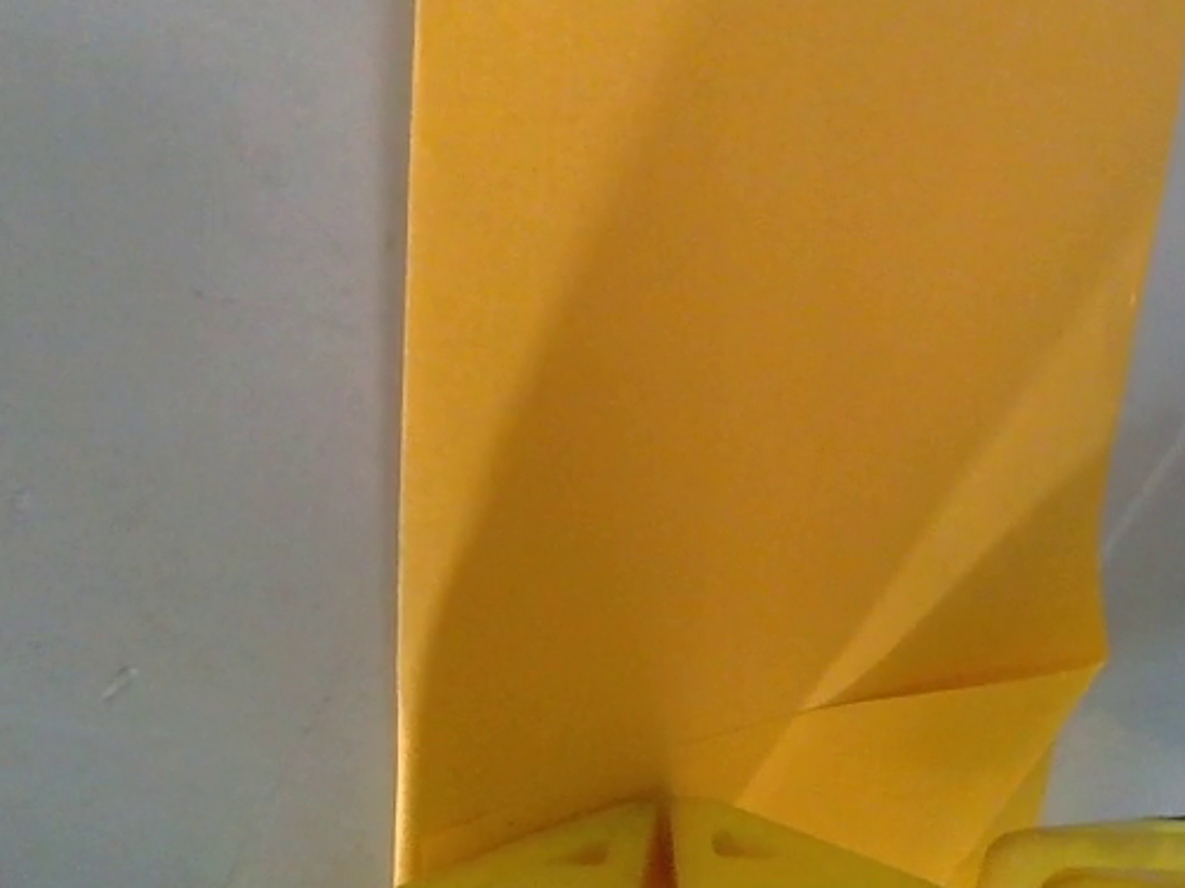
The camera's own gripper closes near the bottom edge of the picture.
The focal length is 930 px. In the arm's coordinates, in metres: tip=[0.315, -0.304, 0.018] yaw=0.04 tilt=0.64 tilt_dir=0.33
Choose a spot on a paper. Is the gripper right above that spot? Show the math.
Paper: at (785, 217)
Where the gripper would land: (652, 845)
Gap right in the picture ~ 0.014 m
Gap up in the picture ~ 0.060 m
Picture right, in the arm's axes = (cos(yaw), sin(yaw)) = (cos(0.04), sin(0.04)) = (0.999, 0.040)
Picture up, in the arm's axes = (-sin(yaw), cos(yaw)) = (-0.040, 0.999)
Move = gap right * picture right + gap up * picture up = 0.014 * (0.999, 0.040) + 0.060 * (-0.040, 0.999) = (0.012, 0.060) m
Target = tip + move = (0.315, -0.304) + (0.012, 0.060) = (0.327, -0.244) m
Length of the move = sqrt(0.012**2 + 0.060**2) = 0.061 m
Lined up (within 0.02 m)? 0.061 >= 0.02, so no
